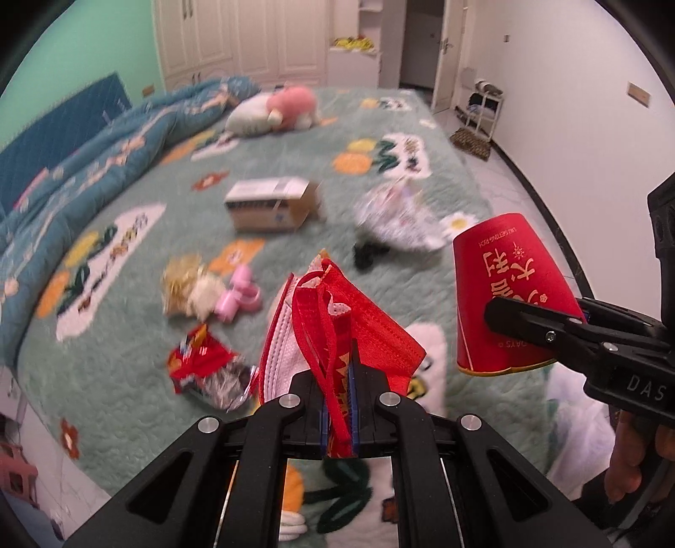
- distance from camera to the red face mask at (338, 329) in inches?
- ~4.2 inches
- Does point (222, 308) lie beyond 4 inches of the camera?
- Yes
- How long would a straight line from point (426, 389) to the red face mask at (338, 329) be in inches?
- ~6.6 inches
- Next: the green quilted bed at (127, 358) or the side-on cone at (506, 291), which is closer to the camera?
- The side-on cone
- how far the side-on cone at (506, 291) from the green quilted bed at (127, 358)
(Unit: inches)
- ~15.0 inches
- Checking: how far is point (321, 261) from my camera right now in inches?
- ~5.2 inches
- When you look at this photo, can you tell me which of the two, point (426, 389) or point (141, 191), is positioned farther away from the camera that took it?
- Point (141, 191)
